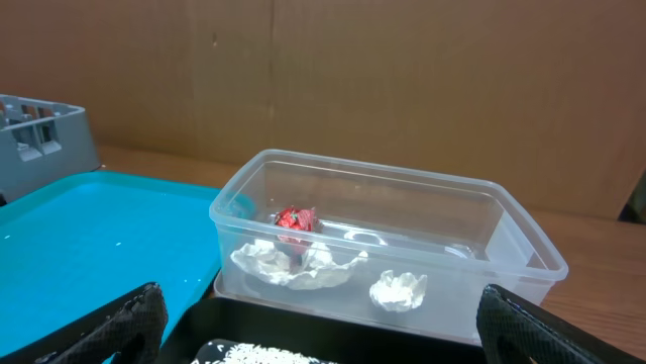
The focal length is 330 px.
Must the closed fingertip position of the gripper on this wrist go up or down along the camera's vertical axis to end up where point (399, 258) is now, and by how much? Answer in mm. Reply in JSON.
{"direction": "down", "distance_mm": 31}

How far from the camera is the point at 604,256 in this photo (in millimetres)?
481

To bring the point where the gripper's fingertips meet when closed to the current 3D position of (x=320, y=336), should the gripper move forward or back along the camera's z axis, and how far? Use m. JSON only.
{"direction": "forward", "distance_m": 0.183}

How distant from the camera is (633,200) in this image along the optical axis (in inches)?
22.82

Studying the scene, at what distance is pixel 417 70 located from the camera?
53.7 centimetres

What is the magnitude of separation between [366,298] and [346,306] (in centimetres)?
2.2

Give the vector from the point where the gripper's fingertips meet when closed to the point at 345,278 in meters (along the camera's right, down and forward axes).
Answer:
(0.023, 0.053, 0.201)

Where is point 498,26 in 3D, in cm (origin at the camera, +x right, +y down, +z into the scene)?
(27.1, -23.4, 49.5)

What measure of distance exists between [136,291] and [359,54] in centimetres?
52.6

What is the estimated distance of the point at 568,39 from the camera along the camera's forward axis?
489mm

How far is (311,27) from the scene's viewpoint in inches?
21.01

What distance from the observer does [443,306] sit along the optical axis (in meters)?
0.295

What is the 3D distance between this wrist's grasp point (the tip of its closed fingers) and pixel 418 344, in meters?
0.211

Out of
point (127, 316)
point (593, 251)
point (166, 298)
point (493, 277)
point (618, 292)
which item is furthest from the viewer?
point (593, 251)

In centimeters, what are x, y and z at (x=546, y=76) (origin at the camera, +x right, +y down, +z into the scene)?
(35.9, -16.5, 51.4)

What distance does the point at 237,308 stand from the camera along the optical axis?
0.916 feet

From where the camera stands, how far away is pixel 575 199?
59.2 centimetres

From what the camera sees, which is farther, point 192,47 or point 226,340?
point 192,47

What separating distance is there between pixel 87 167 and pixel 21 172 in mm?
108

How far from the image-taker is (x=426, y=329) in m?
0.307

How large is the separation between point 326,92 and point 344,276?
36.8 cm

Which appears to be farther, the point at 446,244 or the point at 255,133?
the point at 255,133

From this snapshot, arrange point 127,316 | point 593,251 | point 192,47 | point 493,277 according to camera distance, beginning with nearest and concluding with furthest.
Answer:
point 127,316, point 493,277, point 593,251, point 192,47

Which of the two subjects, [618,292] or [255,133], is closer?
[618,292]

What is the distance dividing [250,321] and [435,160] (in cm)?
44.5

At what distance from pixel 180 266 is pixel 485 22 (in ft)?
1.790

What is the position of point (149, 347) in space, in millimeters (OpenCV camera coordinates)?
(-46, 45, 88)
